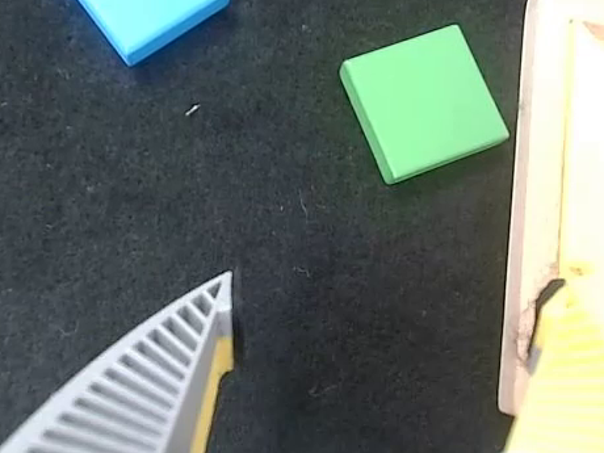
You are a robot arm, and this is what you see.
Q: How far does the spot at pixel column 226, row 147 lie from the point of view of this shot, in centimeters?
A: 15.9
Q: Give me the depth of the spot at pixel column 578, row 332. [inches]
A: 4.6
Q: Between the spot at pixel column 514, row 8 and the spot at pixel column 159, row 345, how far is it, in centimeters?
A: 14.1
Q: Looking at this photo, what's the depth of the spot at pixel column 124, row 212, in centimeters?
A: 15.3
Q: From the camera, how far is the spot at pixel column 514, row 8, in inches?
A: 7.0
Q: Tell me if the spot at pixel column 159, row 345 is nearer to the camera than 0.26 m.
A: Yes
